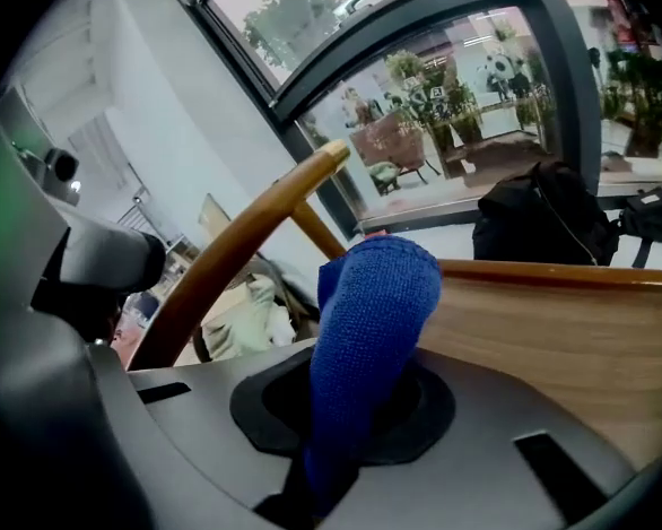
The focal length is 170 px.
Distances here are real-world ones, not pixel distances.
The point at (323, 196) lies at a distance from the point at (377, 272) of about 70 centimetres.
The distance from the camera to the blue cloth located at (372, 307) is 6 centimetres.
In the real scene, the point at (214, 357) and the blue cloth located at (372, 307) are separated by 79 centimetres, point to point.
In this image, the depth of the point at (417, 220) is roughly 59 centimetres.
